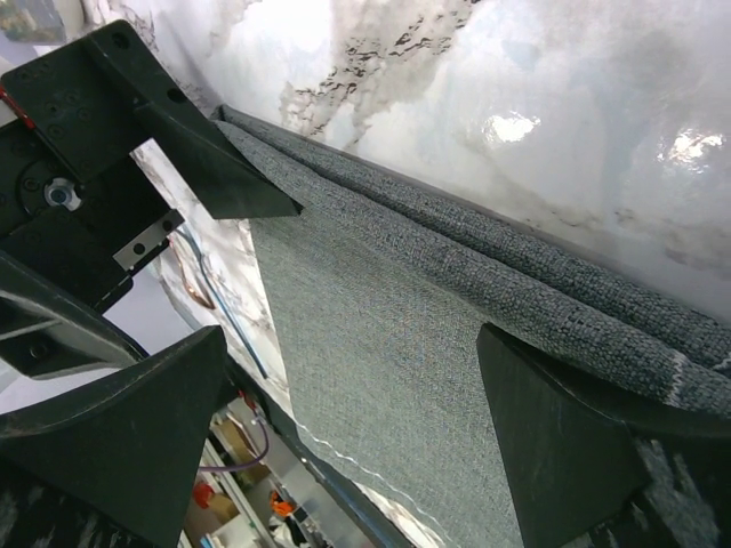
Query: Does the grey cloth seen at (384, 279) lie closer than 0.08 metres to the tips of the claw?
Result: yes
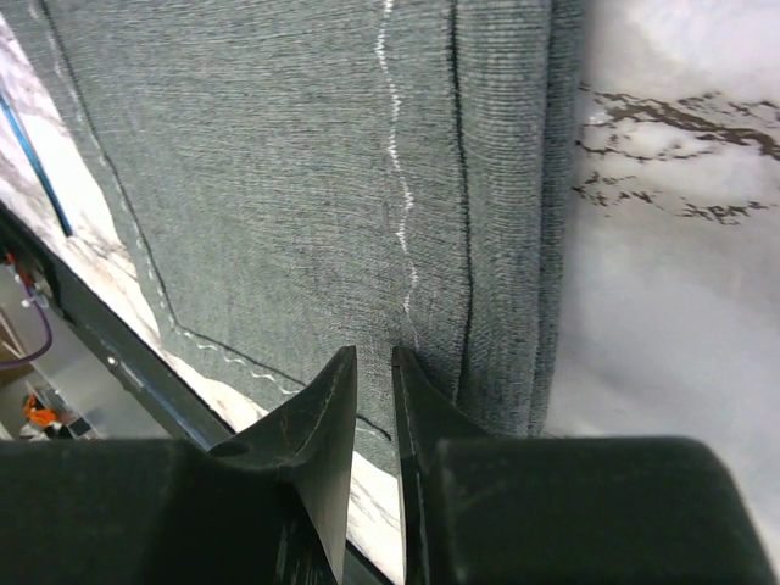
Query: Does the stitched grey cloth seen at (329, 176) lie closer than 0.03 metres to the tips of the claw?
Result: no
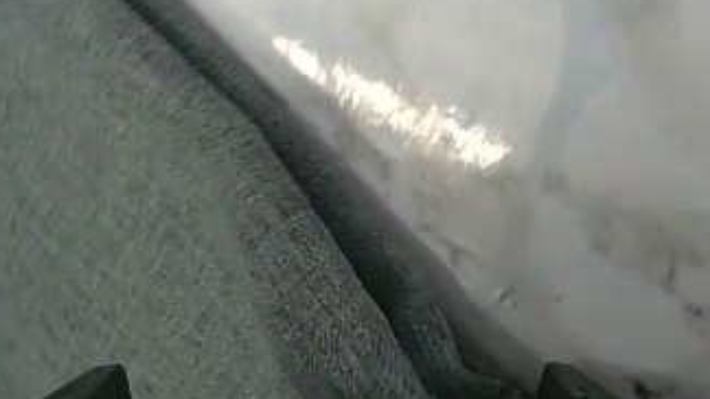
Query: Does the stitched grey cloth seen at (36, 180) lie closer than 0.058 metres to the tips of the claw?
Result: no
